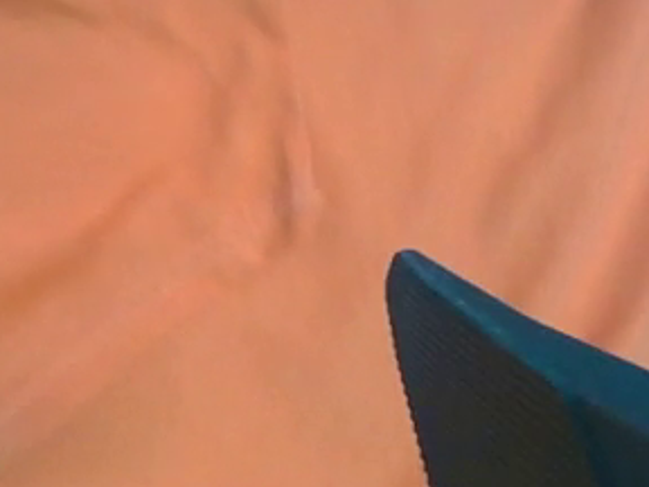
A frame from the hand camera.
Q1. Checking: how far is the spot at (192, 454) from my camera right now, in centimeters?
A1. 28.4 cm

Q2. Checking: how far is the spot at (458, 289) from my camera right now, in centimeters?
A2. 12.6 cm

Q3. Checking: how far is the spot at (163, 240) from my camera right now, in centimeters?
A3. 26.5 cm

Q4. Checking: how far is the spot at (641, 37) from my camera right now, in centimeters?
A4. 33.8 cm

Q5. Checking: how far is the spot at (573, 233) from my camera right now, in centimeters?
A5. 33.8 cm

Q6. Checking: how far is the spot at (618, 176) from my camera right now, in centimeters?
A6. 34.4 cm

